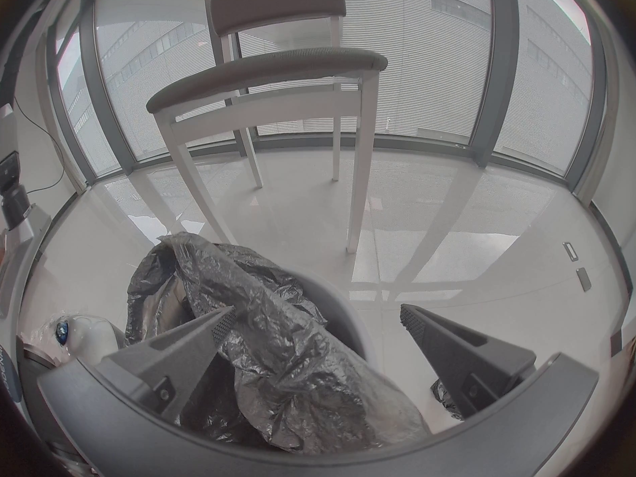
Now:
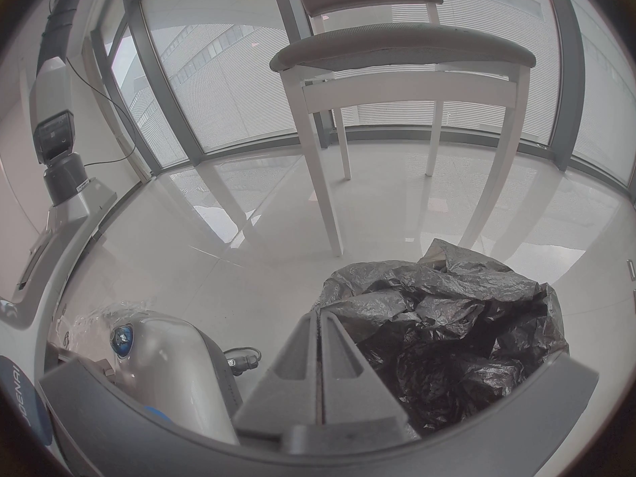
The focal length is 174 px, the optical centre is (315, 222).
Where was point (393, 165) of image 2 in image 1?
[305, 172]
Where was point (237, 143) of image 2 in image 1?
[168, 151]
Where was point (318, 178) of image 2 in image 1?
[198, 194]
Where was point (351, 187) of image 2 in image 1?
[262, 195]
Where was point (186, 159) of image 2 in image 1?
[119, 168]
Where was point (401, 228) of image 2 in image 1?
[298, 232]
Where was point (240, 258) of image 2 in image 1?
hidden
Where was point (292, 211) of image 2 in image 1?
[207, 220]
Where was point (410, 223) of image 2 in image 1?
[308, 226]
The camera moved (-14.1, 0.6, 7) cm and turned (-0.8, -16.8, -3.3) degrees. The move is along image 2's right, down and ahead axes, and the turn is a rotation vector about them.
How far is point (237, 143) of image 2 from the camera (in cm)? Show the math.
In image 1: (168, 151)
Lens distortion: too large to triangulate
Depth by eye: about 134.8 cm
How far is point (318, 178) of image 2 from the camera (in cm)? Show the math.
In image 1: (198, 194)
Lens distortion: too large to triangulate
Depth by eye: about 30.1 cm
